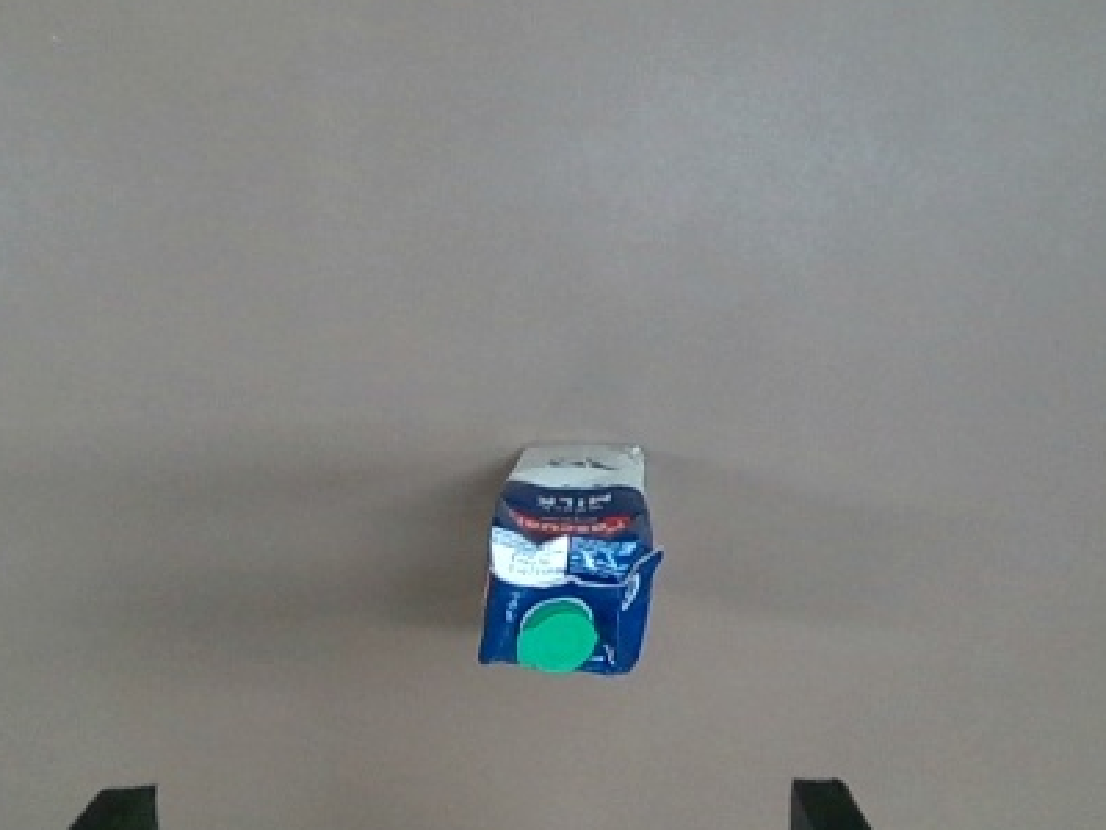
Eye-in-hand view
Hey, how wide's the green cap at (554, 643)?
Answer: 3.3 cm
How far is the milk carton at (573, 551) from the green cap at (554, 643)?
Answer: 4.0 cm
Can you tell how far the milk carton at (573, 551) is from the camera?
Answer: 44.9 cm
